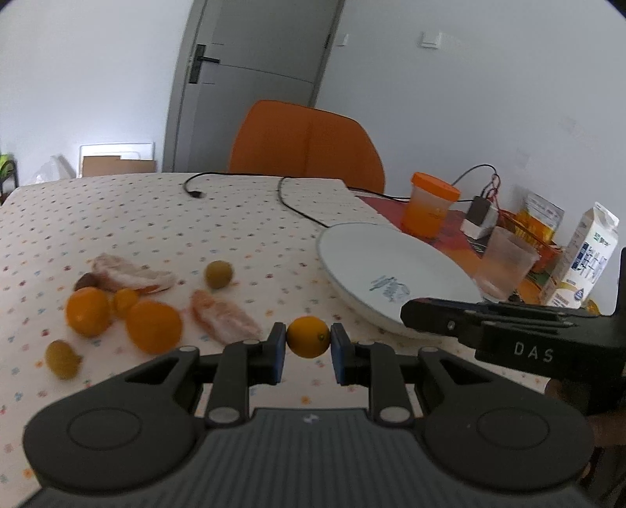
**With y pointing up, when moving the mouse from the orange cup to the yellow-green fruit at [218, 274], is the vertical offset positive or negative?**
Negative

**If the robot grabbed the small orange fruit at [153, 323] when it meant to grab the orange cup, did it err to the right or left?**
Left

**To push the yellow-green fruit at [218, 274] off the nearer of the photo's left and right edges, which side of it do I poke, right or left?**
Right

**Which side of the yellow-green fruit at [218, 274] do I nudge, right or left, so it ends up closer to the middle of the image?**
Left

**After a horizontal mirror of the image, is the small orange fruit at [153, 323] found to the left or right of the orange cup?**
Right

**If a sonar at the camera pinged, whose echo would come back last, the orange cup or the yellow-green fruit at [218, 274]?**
The orange cup

